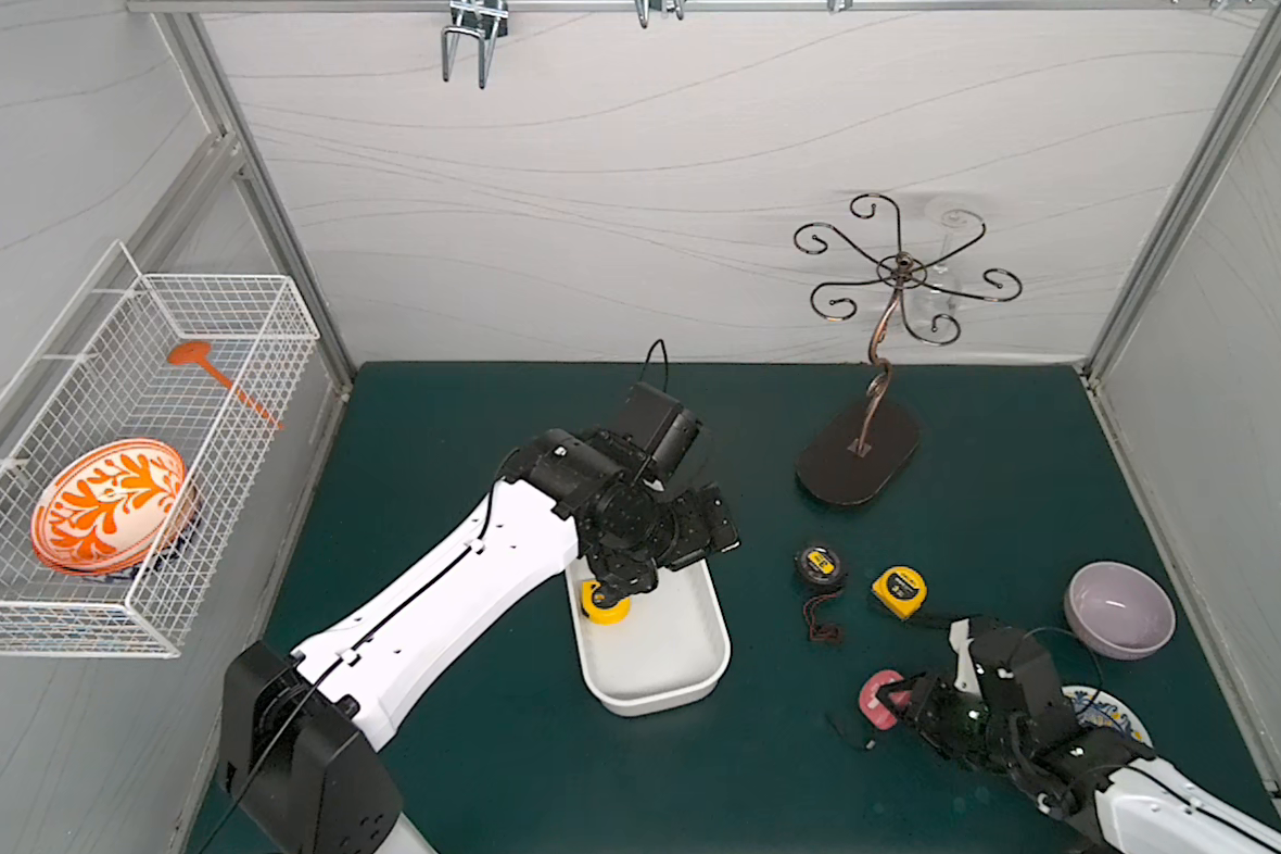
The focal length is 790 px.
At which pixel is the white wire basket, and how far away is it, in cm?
(87, 509), 63.9 cm
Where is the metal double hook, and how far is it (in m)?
(478, 8), 0.796 m
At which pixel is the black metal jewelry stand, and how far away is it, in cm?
(859, 457), 111.0 cm
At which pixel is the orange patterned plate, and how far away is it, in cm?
(113, 500), 65.0 cm
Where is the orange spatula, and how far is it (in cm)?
(186, 351), 79.2 cm
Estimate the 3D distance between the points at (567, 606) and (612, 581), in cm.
21.2
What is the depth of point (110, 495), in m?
0.65
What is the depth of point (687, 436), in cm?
64.0
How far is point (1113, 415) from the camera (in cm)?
124.9
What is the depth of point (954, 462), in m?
1.13
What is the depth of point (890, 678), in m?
0.87
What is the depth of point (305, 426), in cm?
118.4
